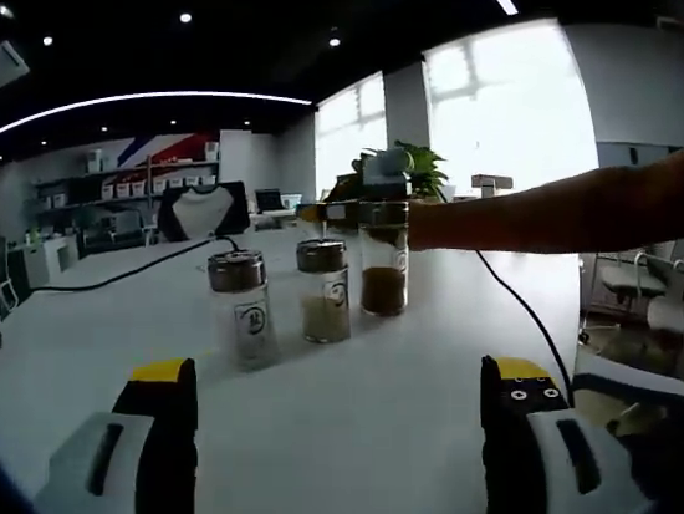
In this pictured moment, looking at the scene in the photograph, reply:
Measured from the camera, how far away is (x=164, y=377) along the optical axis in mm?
79

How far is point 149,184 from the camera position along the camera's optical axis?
3595 mm

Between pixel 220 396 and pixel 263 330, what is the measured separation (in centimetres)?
6.0

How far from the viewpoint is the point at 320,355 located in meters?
0.207

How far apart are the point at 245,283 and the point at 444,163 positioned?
8.797 feet

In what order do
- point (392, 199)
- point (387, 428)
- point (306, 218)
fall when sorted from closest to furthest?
point (387, 428), point (392, 199), point (306, 218)

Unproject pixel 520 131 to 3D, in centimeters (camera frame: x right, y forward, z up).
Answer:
(155.2, 168.1, 106.7)

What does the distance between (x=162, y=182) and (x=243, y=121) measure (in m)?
2.083

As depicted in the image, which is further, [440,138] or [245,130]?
[245,130]

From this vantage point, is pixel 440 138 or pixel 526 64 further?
pixel 440 138

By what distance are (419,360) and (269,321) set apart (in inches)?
4.80

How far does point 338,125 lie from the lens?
364.3cm

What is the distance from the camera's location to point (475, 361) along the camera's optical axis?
0.581ft

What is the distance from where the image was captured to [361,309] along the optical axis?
0.299 m

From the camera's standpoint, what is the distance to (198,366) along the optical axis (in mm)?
177

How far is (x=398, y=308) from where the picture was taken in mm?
280

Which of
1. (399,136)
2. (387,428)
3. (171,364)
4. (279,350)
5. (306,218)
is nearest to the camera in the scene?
(171,364)

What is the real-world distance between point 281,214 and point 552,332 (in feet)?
9.687

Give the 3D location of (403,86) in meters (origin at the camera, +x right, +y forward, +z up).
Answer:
(0.725, 2.528, 1.981)

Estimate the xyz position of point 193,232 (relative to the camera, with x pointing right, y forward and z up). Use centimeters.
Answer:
(-67.9, 105.5, 10.8)

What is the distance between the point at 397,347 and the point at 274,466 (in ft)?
0.472

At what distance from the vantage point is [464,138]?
215.9cm

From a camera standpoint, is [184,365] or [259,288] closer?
[184,365]
